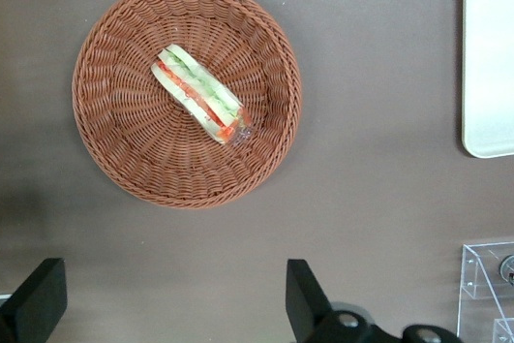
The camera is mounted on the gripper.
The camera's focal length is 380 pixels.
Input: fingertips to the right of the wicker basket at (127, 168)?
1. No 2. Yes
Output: 2. Yes
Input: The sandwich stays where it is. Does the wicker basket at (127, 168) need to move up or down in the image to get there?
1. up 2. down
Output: 1. up
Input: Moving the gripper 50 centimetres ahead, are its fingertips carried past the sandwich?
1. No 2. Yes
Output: 2. Yes
